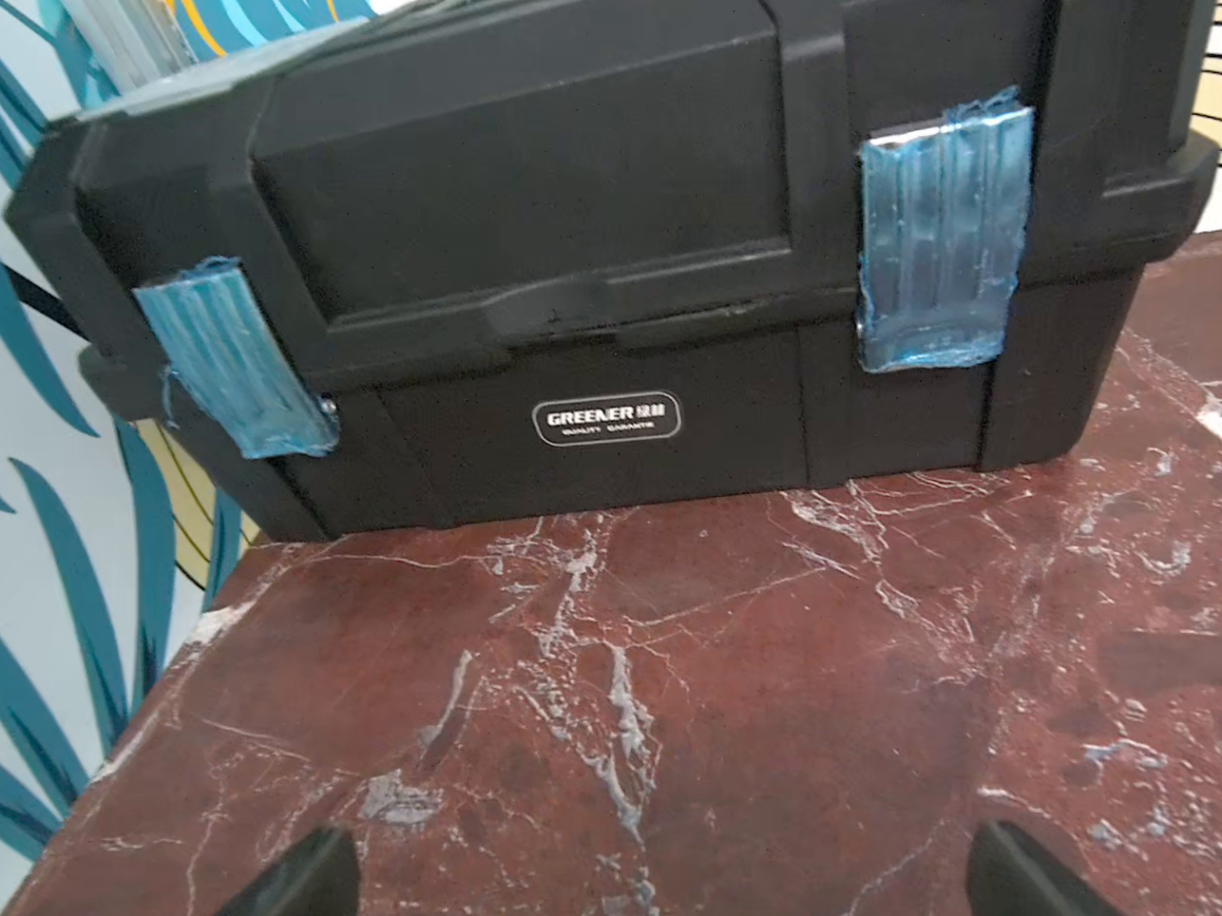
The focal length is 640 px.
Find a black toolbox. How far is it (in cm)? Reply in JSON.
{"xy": [525, 191], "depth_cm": 20.3}
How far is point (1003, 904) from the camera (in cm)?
8.5
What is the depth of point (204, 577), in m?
0.385
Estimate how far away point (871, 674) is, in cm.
22.0
